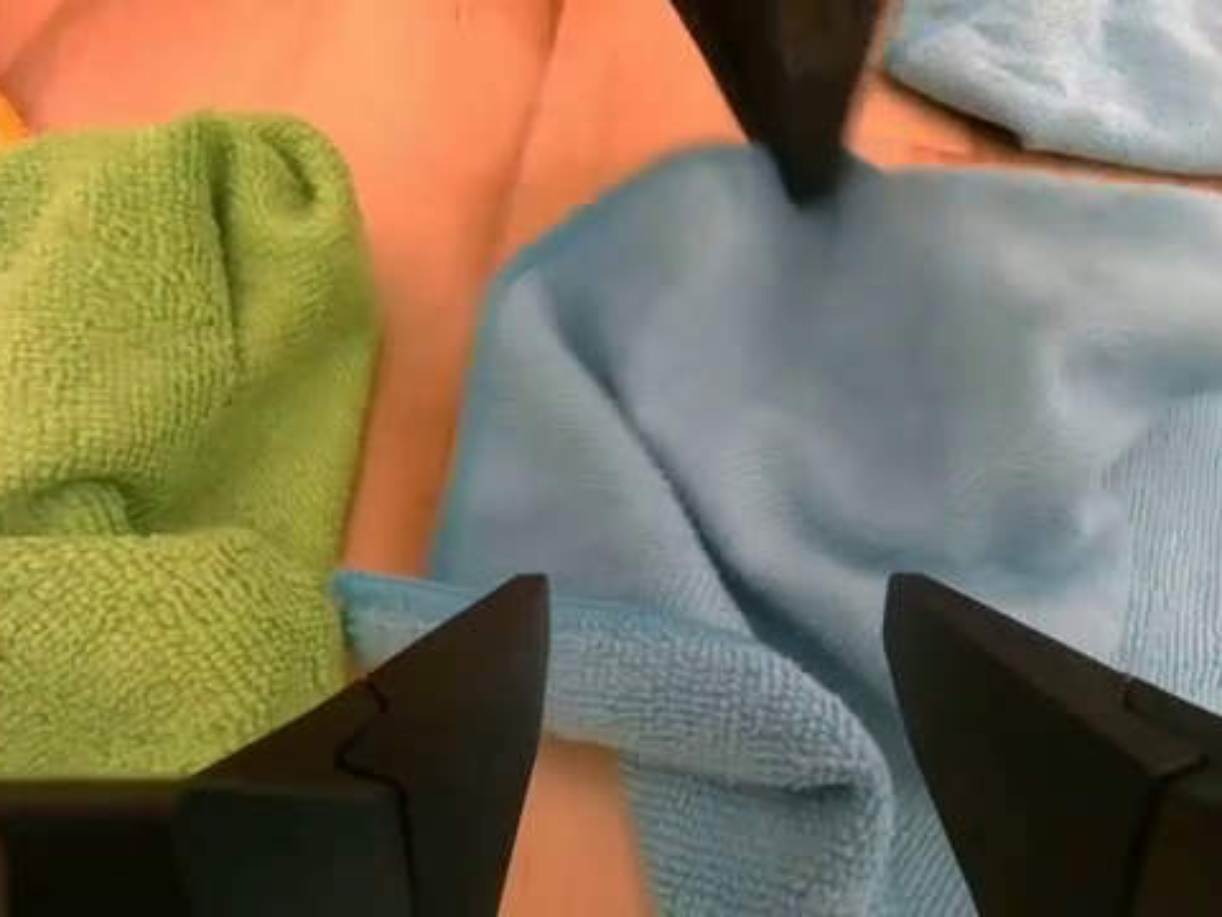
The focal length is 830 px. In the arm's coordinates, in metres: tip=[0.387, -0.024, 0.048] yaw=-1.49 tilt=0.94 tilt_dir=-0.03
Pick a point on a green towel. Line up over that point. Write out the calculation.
Green towel: pixel (113, 332)
Where the gripper would land: (697, 665)
Error right in the picture ≈ -0.100 m
Error up in the picture ≈ 0.051 m
Picture right, in the arm's axes = (cos(yaw), sin(yaw)) = (cos(-1.49), sin(-1.49)) = (0.081, -0.997)
Picture up, in the arm's axes = (-sin(yaw), cos(yaw)) = (0.997, 0.081)
Move = error right × picture right + error up × picture up = -0.100 × (0.081, -0.997) + 0.051 × (0.997, 0.081) = (0.043, 0.104) m
Goal = tip + move = (0.387, -0.024) + (0.043, 0.104) = (0.430, 0.080) m
Distance to move = √(0.043² + 0.104²) = 0.113 m
Lined up to begin with (within 0.02 m)? 0.113 ≥ 0.02, so no
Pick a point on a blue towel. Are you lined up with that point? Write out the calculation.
Blue towel: pixel (945, 378)
Where the gripper would land: (697, 665)
Error right in the picture ≈ 0.053 m
Error up in the picture ≈ 0.063 m
Picture right, in the arm's axes = (cos(yaw), sin(yaw)) = (cos(-1.49), sin(-1.49)) = (0.081, -0.997)
Picture up, in the arm's axes = (-sin(yaw), cos(yaw)) = (0.997, 0.081)
Move = error right × picture right + error up × picture up = 0.053 × (0.081, -0.997) + 0.063 × (0.997, 0.081) = (0.067, -0.048) m
Goal = tip + move = (0.387, -0.024) + (0.067, -0.048) = (0.454, -0.072) m
Distance to move = √(0.067² + (-0.048)²) = 0.082 m
Lined up (within 0.02 m)? 0.082 ≥ 0.02, so no
